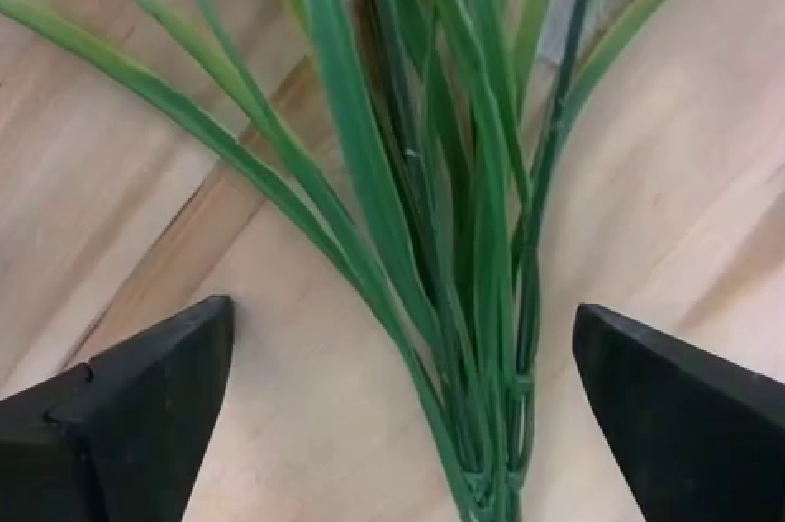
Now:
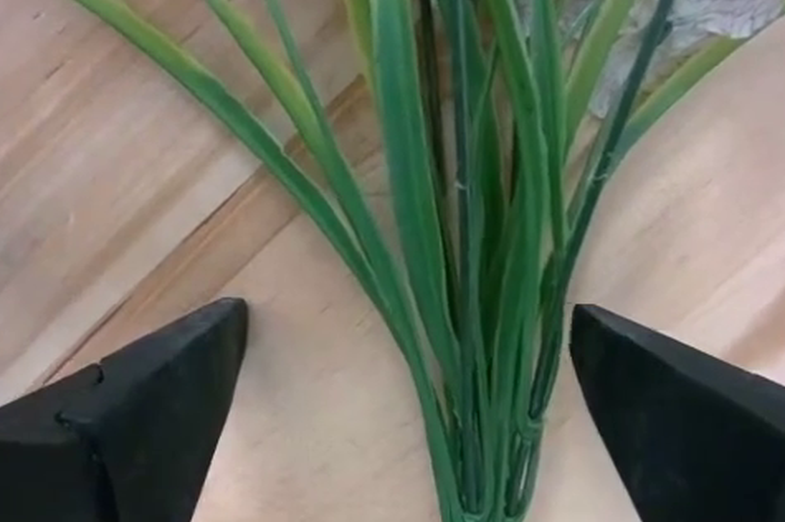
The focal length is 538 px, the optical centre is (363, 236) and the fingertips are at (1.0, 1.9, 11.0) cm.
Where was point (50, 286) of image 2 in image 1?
[29, 305]
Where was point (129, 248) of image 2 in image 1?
[99, 257]
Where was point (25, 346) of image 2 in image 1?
[13, 366]
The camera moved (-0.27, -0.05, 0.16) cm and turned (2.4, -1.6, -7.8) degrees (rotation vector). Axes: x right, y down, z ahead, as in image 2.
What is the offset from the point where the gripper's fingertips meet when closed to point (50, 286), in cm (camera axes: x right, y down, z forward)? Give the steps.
In image 1: (29, 305)
Lens distortion: small
Without the rotation = (29, 305) rotated by (-2.4, 1.6, 7.8) degrees = (40, 282)
Disparity in x = 40 − 50 = -10 px
Pixels from centre = 40 − 363 = -323 px
Depth = (focal length × move right − pixels from centre × move ahead) ÷ disparity = (538 × (-0.27) − (-323) × 0.16) ÷ (-10) = (-145.26 − (-51.68)) ÷ (-10) = -93.58 ÷ (-10) = 9.4 cm
Right of the camera = (x − centre x) × depth ÷ focal length = (50 − 363) × 9.4 ÷ 538 = -5.5 cm
Down from the camera = (y − centre y) × depth ÷ focal length = (286 − 236) × 9.4 ÷ 538 = 0.9 cm
From the fingertips = (right, down, depth) − fingertips = (-5.5, 0.9, 9.4) − (1.0, 1.9, 11.0) = (-6.5, -1.0, -1.6) cm
Would the fingertips close on that exact spot? no
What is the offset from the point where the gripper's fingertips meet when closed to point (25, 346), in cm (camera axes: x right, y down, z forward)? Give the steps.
In image 1: (13, 366)
Lens distortion: small
Without the rotation = (13, 366) rotated by (-2.4, 1.6, 7.8) degrees = (15, 340)
Disparity in x = 15 − 25 = -10 px
Pixels from centre = 15 − 363 = -348 px
Depth = (focal length × move right − pixels from centre × move ahead) ÷ disparity = (538 × (-0.27) − (-348) × 0.16) ÷ (-10) = (-145.26 − (-55.68)) ÷ (-10) = -89.58 ÷ (-10) = 9.0 cm
Right of the camera = (x − centre x) × depth ÷ focal length = (25 − 363) × 9.0 ÷ 538 = -5.7 cm
Down from the camera = (y − centre y) × depth ÷ focal length = (346 − 236) × 9.0 ÷ 538 = 1.8 cm
From the fingertips = (right, down, depth) − fingertips = (-5.7, 1.8, 9.0) − (1.0, 1.9, 11.0) = (-6.7, -0.1, -2.0) cm
Would the fingertips close on that exact spot? no
